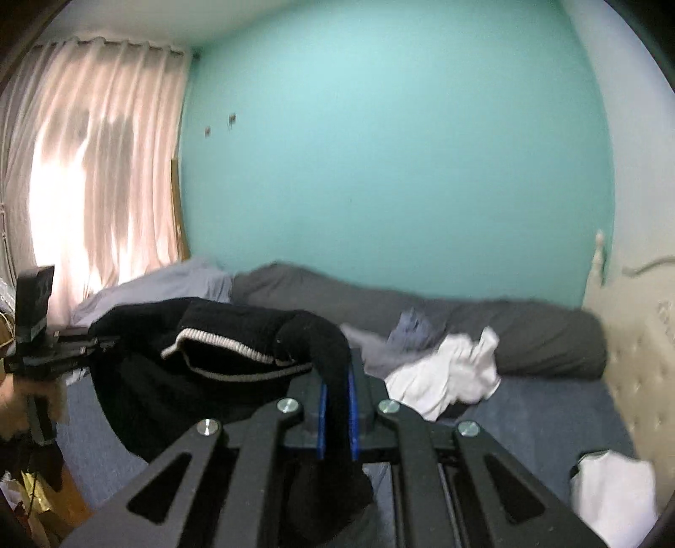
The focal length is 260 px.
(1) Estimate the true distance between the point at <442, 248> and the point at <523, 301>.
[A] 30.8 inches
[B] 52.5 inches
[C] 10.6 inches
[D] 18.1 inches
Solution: D
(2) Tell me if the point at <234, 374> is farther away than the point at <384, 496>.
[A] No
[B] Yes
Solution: A
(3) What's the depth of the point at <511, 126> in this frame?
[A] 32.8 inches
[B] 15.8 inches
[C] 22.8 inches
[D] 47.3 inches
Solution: A
